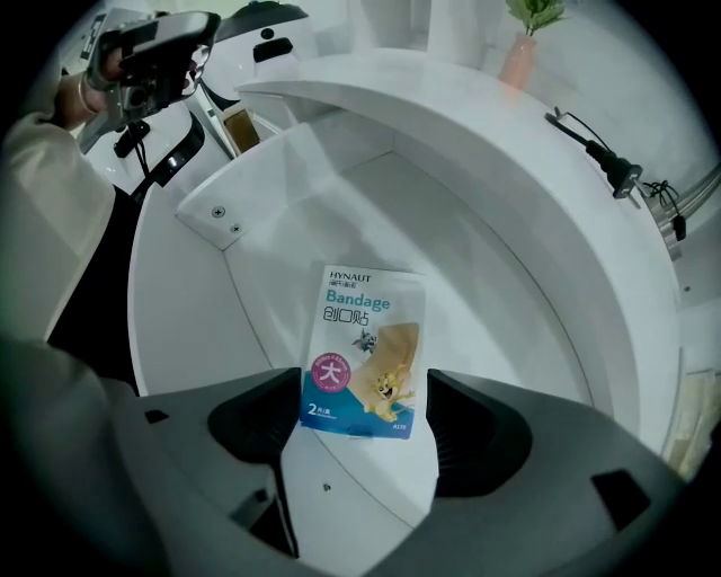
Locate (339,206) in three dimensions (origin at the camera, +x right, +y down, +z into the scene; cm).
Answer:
(-2.3, -9.5, 19.0)

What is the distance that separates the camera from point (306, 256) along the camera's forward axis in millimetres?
173

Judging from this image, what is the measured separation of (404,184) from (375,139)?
7.8 centimetres

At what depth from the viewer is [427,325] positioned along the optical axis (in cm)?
14.4

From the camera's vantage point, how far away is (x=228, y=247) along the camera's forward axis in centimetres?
18.8

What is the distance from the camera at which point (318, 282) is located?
0.164m

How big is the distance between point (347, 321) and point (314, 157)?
18.7 cm

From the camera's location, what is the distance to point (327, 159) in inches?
7.00

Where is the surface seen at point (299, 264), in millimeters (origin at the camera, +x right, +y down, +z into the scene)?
(-63, -23, 171)

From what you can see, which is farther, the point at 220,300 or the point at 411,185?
the point at 411,185

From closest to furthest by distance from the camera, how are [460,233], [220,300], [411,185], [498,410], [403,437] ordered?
[498,410] → [403,437] → [220,300] → [460,233] → [411,185]

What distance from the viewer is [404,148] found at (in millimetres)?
197

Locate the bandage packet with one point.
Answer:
[363,353]

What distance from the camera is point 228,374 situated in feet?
0.298

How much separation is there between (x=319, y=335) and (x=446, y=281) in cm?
12.7

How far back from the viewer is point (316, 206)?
193 mm

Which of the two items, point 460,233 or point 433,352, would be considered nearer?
point 433,352

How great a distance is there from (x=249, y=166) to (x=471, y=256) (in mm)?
247
